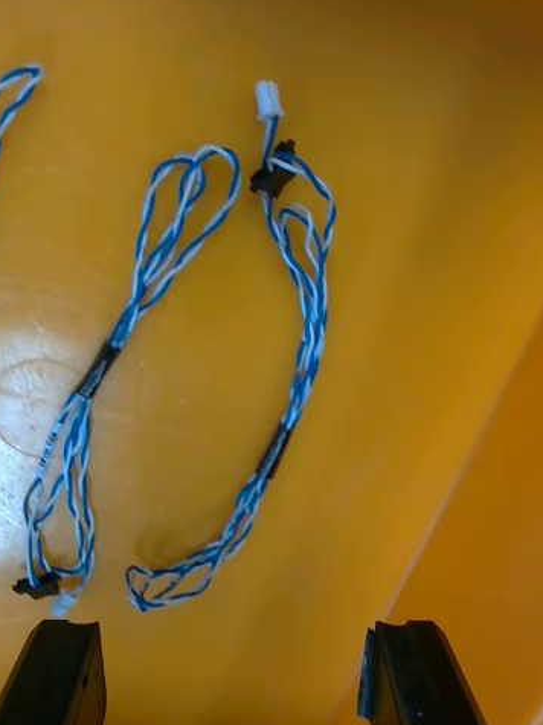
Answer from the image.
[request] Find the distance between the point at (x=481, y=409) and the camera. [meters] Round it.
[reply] 0.19 m
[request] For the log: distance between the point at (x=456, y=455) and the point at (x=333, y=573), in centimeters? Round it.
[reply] 6 cm
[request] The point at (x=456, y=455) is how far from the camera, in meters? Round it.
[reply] 0.20 m
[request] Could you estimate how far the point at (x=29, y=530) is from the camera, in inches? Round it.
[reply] 7 in
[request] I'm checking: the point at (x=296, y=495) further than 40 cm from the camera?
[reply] no
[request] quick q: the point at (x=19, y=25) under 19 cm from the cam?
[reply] yes
